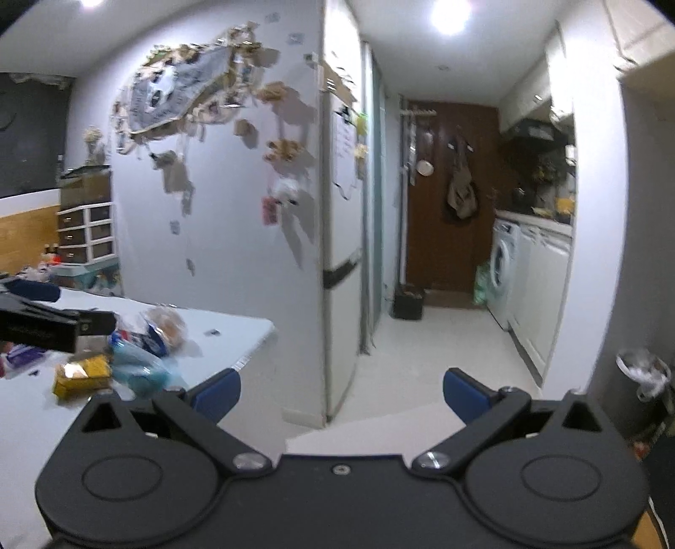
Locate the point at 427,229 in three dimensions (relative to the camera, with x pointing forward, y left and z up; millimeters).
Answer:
(2960, -800, 618)

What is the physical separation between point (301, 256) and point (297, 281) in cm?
9.3

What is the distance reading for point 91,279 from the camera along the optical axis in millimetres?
1183

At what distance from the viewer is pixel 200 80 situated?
97.3cm

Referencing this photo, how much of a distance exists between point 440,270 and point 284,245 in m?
2.269

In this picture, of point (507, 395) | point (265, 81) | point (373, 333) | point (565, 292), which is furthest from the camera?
point (373, 333)

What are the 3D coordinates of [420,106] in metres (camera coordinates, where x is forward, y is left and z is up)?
(2.627, -0.740, 1.824)

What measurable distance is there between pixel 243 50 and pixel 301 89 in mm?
338

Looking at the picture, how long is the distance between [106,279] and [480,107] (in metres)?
3.340

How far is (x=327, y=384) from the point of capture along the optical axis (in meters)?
1.289

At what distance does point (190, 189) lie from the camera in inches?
44.87

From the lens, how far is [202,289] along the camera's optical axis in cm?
125.8

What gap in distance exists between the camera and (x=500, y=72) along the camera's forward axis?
5.427 feet

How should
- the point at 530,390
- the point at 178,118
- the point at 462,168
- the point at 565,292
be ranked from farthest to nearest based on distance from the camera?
the point at 462,168, the point at 530,390, the point at 565,292, the point at 178,118

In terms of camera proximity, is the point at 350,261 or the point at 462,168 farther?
the point at 462,168

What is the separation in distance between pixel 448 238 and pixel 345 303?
6.335 ft

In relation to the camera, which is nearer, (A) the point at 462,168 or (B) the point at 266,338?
(B) the point at 266,338

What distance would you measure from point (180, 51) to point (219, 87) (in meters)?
0.360

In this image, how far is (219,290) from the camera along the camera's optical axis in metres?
1.237

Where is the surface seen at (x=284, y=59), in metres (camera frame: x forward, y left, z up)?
(0.897, 0.222, 0.850)

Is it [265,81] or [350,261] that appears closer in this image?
[265,81]

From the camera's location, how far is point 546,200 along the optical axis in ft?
7.776

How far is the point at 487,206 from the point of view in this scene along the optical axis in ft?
9.106
